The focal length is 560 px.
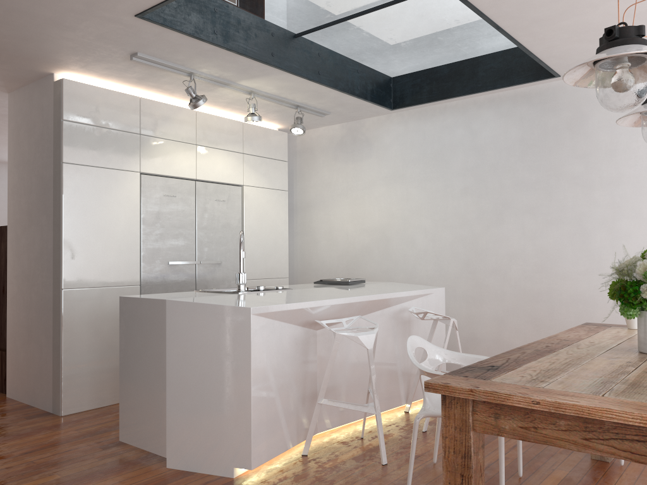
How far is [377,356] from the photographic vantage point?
383 cm

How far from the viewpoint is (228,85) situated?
4.42m

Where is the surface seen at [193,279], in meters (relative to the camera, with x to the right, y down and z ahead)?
(-1.15, 0.33, 4.95)

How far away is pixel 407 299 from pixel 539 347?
1.72 metres

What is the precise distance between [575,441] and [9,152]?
4.70m

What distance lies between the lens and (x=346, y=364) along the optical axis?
360 cm

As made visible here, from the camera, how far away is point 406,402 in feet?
13.3

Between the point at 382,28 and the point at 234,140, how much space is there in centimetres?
187

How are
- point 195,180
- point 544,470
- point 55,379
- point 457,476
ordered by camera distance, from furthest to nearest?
point 195,180
point 55,379
point 544,470
point 457,476

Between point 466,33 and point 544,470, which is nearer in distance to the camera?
point 544,470

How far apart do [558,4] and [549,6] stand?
0.16 ft

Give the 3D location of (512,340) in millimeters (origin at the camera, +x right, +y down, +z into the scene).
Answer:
(1567, 814, 4640)

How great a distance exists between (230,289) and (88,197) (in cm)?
131

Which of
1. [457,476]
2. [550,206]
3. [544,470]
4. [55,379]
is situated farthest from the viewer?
[550,206]

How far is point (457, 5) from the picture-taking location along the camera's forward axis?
376 centimetres

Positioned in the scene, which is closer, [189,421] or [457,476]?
[457,476]

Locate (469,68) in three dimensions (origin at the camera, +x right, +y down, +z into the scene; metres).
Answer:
(1.24, -1.48, 4.77)

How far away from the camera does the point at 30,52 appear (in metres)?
3.73

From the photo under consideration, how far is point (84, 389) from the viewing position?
4.14 meters

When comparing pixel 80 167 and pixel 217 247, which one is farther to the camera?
pixel 217 247

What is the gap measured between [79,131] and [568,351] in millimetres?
3604

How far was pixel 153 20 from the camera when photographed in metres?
3.24

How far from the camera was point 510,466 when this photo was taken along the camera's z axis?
2.99 metres
